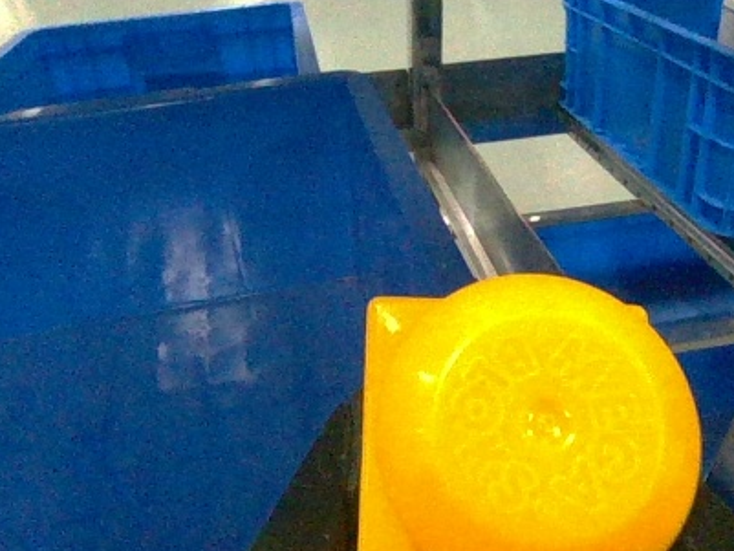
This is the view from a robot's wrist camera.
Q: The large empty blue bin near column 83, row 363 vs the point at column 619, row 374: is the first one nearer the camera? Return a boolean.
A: False
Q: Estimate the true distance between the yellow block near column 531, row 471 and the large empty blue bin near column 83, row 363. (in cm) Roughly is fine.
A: Straight line: 53 centimeters.
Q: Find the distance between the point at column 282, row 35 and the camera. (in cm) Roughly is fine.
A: Roughly 90 centimeters.
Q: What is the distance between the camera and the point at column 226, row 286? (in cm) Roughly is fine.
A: Close to 58 centimeters.
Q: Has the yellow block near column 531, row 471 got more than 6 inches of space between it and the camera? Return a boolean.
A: False
